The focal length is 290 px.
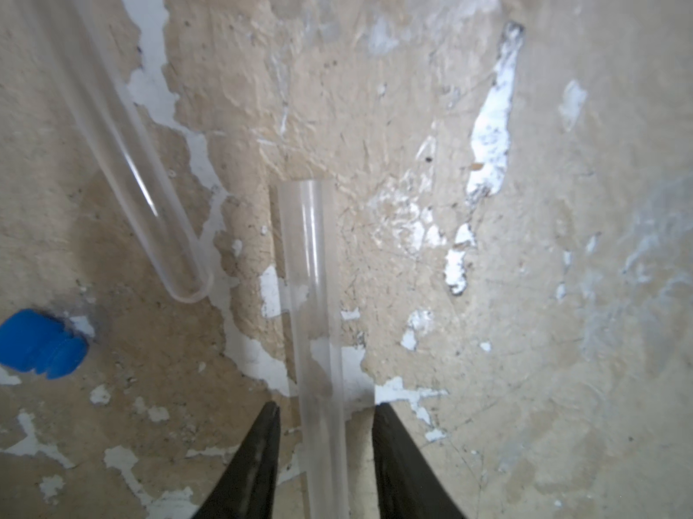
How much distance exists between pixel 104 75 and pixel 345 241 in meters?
0.081

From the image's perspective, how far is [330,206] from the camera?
8.7 cm

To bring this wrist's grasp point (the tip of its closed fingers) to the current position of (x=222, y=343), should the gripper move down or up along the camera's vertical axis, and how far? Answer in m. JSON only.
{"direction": "up", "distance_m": 0.023}

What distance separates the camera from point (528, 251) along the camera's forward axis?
0.092 metres

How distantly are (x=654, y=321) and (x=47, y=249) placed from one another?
19.5cm

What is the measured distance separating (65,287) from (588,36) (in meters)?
0.168

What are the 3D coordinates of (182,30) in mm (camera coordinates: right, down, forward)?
(-44, -57, 74)

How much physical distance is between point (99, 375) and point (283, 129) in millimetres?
104

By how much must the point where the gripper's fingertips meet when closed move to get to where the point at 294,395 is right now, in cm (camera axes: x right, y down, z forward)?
(-1.2, -0.4, 0.7)

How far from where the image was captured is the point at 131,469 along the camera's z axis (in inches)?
4.33

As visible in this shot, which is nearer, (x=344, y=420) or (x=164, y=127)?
(x=164, y=127)

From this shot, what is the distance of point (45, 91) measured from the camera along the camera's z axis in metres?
0.076

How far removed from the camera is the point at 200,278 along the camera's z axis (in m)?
0.091

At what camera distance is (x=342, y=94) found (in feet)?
0.260

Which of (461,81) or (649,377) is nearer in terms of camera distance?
(461,81)

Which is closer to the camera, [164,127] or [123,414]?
[164,127]

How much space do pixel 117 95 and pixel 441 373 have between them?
5.00 inches

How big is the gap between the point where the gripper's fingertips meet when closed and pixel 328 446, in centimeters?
1.9

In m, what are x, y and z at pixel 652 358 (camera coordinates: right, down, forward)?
(0.099, 0.030, 0.102)

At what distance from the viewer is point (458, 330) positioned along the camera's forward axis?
0.321ft

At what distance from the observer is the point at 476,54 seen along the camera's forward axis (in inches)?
3.08

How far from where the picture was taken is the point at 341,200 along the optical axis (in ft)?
0.284

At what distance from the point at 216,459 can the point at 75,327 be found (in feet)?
0.223

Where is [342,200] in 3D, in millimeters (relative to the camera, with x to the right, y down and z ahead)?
(-1, -17, 86)

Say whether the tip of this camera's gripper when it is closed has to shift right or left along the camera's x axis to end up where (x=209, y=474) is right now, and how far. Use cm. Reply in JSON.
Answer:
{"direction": "left", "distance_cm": 4.7}
